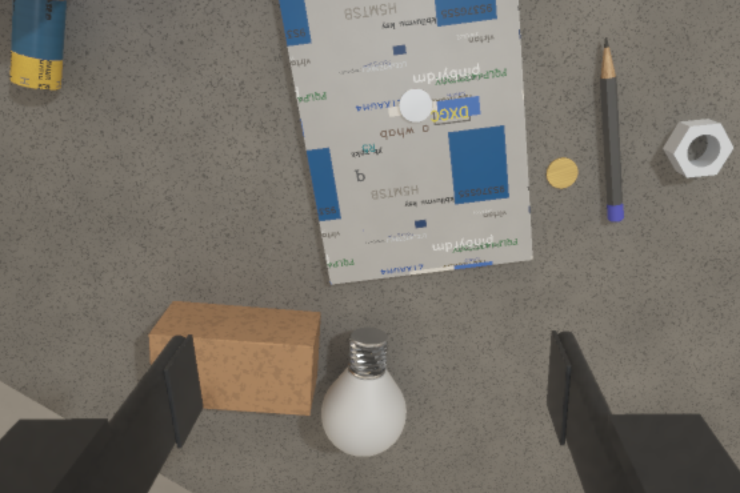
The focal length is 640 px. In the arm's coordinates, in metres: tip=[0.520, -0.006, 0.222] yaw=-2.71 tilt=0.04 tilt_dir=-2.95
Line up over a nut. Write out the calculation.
Nut: at (711, 155)
Where the gripper would land: (384, 129)
Error right in the image ≈ 0.206 m
Error up in the image ≈ -0.020 m
Image right, in the arm's axes = (cos(yaw), sin(yaw)) = (cos(-2.71), sin(-2.71)) = (-0.908, -0.418)
Image up, in the arm's axes = (-sin(yaw), cos(yaw)) = (0.418, -0.908)
Move = error right · image right + error up · image up = 0.206 · (-0.908, -0.418) + (-0.020) · (0.418, -0.908) = (-0.195, -0.068) m
Target = tip + move = (0.520, -0.006) + (-0.195, -0.068) = (0.325, -0.074) m
Distance to move = √((-0.195)² + (-0.068)²) = 0.207 m
Already lined up (within 0.02 m)? 0.207 ≥ 0.02, so no
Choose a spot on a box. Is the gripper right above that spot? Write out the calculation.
Box: at (247, 355)
Where the gripper would land: (384, 129)
Error right in the image ≈ -0.089 m
Error up in the image ≈ -0.132 m
Image right, in the arm's axes = (cos(yaw), sin(yaw)) = (cos(-2.71), sin(-2.71)) = (-0.908, -0.418)
Image up, in the arm's axes = (-sin(yaw), cos(yaw)) = (0.418, -0.908)
Move = error right · image right + error up · image up = -0.089 · (-0.908, -0.418) + (-0.132) · (0.418, -0.908) = (0.026, 0.157) m
Target = tip + move = (0.520, -0.006) + (0.026, 0.157) = (0.546, 0.151) m
Distance to move = √(0.026² + 0.157²) = 0.159 m
Lined up (within 0.02 m)? 0.159 ≥ 0.02, so no
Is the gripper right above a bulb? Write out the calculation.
Bulb: at (364, 399)
Where the gripper would land: (384, 129)
Error right in the image ≈ -0.017 m
Error up in the image ≈ -0.167 m
Image right, in the arm's axes = (cos(yaw), sin(yaw)) = (cos(-2.71), sin(-2.71)) = (-0.908, -0.418)
Image up, in the arm's axes = (-sin(yaw), cos(yaw)) = (0.418, -0.908)
Move = error right · image right + error up · image up = -0.017 · (-0.908, -0.418) + (-0.167) · (0.418, -0.908) = (-0.054, 0.159) m
Target = tip + move = (0.520, -0.006) + (-0.054, 0.159) = (0.466, 0.153) m
Distance to move = √((-0.054)² + 0.159²) = 0.168 m
Lined up (within 0.02 m)? 0.168 ≥ 0.02, so no
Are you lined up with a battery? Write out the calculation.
Battery: at (38, 40)
Where the gripper would land: (384, 129)
Error right in the image ≈ -0.190 m
Error up in the image ≈ 0.057 m
Image right, in the arm's axes = (cos(yaw), sin(yaw)) = (cos(-2.71), sin(-2.71)) = (-0.908, -0.418)
Image up, in the arm's axes = (-sin(yaw), cos(yaw)) = (0.418, -0.908)
Move = error right · image right + error up · image up = -0.190 · (-0.908, -0.418) + 0.057 · (0.418, -0.908) = (0.196, 0.028) m
Target = tip + move = (0.520, -0.006) + (0.196, 0.028) = (0.716, 0.022) m
Distance to move = √(0.196² + 0.028²) = 0.198 m
Lined up (within 0.02 m)? 0.198 ≥ 0.02, so no
